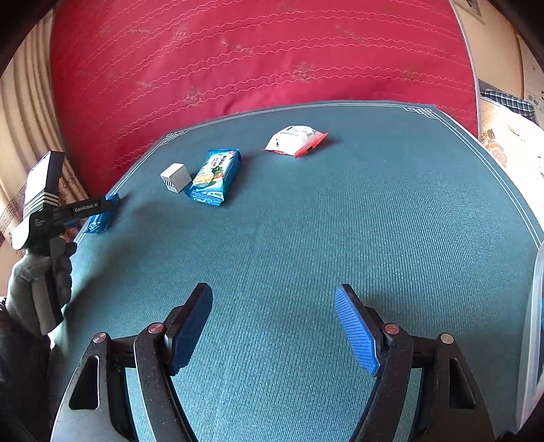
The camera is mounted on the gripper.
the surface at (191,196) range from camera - 24.0 centimetres
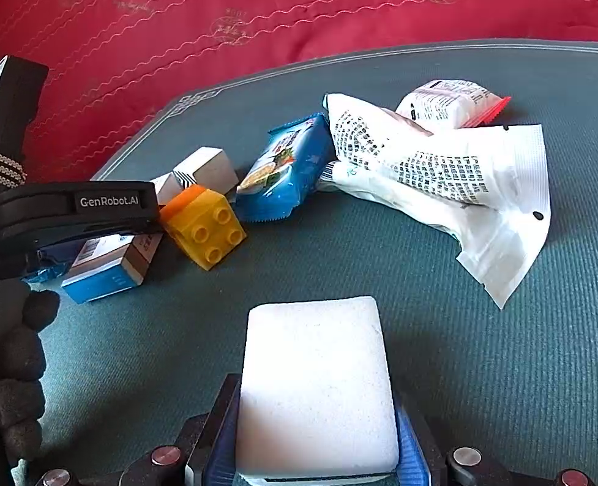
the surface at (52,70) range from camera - 62.9 centimetres
